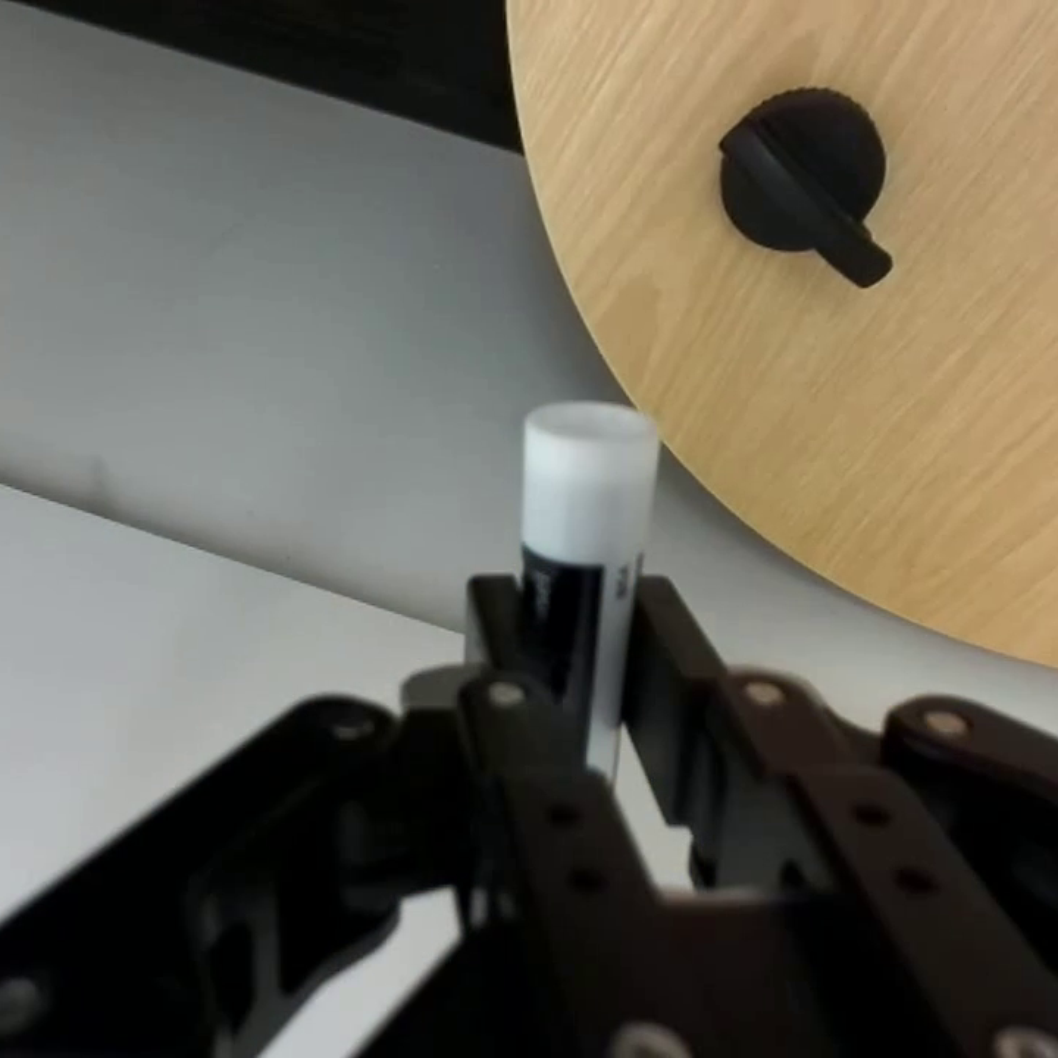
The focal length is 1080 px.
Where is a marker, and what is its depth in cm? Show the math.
Position in the image: (588, 490)
Opposite edges: (522, 586), (633, 592)
Apparent span = sqrt((633 - 522)^2 + (592 - 586)^2) = 111 px
Actual span: about 1.6 cm
Depth = focal length * actual span / apparent span = 1080 * 1.6 / 111 = 15.6 cm
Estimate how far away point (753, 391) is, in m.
0.560
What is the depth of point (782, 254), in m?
0.516
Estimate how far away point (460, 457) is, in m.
0.690
